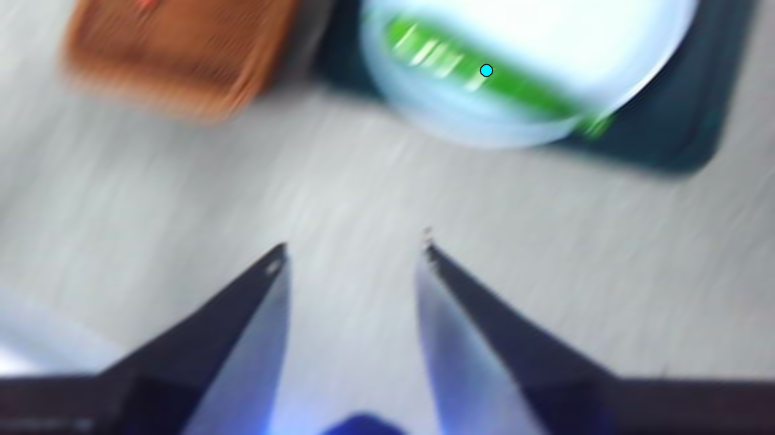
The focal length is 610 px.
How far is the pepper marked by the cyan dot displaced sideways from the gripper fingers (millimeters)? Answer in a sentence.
Centering the tool tip on the pepper marked by the cyan dot calls for a sideways translation of 83 millimetres right.
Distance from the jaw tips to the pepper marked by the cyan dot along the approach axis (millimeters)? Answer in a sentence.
Along the tool axis, the pepper marked by the cyan dot sits beyond the tool tip by 253 millimetres.
